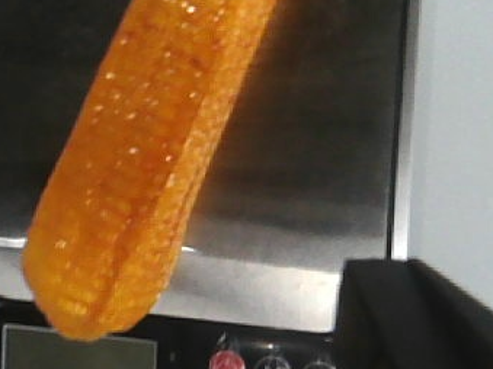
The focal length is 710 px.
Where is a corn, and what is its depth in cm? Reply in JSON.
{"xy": [106, 234], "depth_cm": 18.5}
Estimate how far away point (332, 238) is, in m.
0.212
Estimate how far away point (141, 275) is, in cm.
18.8
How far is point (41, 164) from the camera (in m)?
0.230
